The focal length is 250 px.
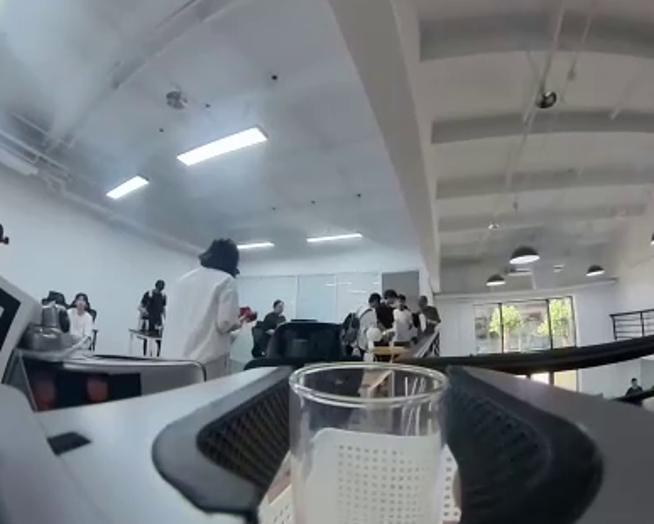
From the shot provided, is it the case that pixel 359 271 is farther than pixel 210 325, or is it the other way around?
pixel 359 271

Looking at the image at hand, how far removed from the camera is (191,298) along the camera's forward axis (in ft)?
4.816

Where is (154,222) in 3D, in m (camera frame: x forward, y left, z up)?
(5.486, 3.991, 0.855)

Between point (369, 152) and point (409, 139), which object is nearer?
point (409, 139)

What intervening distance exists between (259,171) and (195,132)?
4.161 feet

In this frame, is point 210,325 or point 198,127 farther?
point 198,127

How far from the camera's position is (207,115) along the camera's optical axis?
3062mm

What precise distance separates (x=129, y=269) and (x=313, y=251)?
4169 mm

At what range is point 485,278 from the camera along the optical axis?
5693mm

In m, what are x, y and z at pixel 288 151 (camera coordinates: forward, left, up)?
(3.778, 0.630, 1.689)

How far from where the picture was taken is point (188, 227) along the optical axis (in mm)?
6254

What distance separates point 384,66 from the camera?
0.873m

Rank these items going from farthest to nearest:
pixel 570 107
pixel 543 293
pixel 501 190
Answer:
pixel 543 293 > pixel 501 190 > pixel 570 107

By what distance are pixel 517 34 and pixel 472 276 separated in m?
5.417

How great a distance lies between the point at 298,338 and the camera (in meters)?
1.014

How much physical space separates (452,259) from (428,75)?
15.956ft

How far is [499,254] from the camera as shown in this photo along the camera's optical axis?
565.9 cm

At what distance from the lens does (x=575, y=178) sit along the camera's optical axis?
3243 mm

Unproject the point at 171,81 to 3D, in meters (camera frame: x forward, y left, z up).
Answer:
(2.474, 1.910, 2.055)

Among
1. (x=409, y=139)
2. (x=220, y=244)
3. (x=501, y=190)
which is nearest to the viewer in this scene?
(x=409, y=139)

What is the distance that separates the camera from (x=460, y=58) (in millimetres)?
1869

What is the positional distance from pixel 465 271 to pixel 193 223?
23.309 feet

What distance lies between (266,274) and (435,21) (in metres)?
6.070
